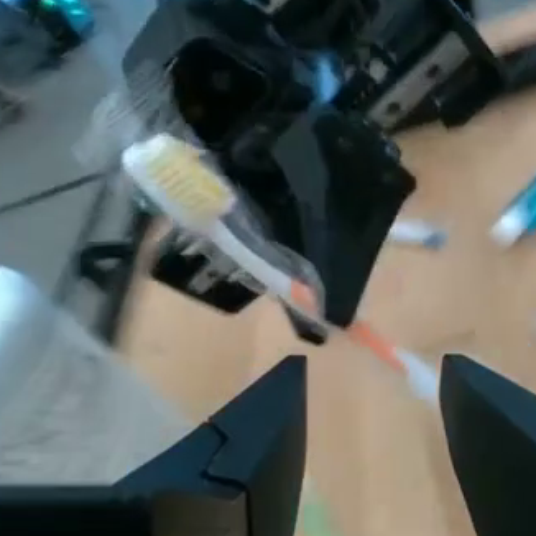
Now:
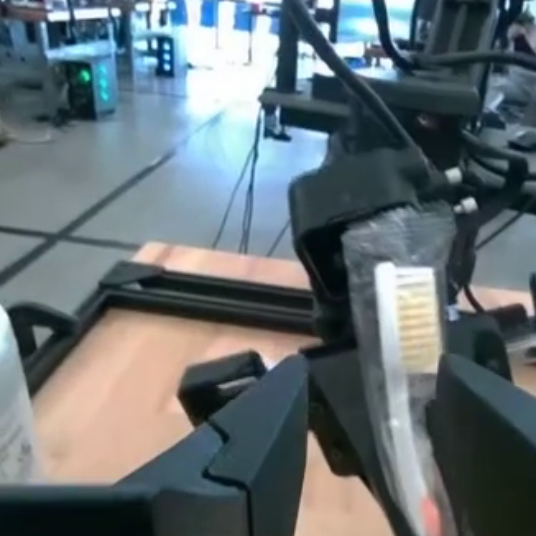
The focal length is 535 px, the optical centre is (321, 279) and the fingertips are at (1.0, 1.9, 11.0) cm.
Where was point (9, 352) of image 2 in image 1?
[27, 302]
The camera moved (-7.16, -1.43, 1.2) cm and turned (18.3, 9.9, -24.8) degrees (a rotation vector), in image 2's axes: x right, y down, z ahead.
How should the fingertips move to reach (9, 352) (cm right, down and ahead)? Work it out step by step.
In image 1: (27, 302)
Lens distortion: small
Without the rotation = (27, 302) rotated by (-18.3, -9.9, 24.8) degrees = (-134, 318)
Parallax in x = -134 − 9 = -143 px
Pixels from centre = -134 − 321 = -455 px
Depth = (focal length × move right − pixels from centre × move ahead) ÷ parallax = (535 × (-7.16) − (-455) × 1.2) ÷ (-143) = (-3830.6 − (-546)) ÷ (-143) = -3284.6 ÷ (-143) = 23.0 cm
Right of the camera ≈ -13.6 cm
Down from the camera ≈ 3.2 cm
From the fingertips = (right, down, depth) − fingertips = (-13.6, 3.2, 23.0) − (1.0, 1.9, 11.0) = (-14.6, 1.3, 12.0) cm
Between the fingers? no
